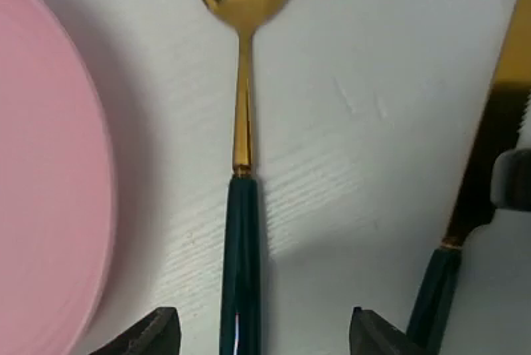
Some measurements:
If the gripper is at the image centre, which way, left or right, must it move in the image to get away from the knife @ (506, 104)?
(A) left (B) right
(A) left
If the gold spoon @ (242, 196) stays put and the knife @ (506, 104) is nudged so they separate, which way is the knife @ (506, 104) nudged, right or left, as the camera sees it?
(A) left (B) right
(B) right
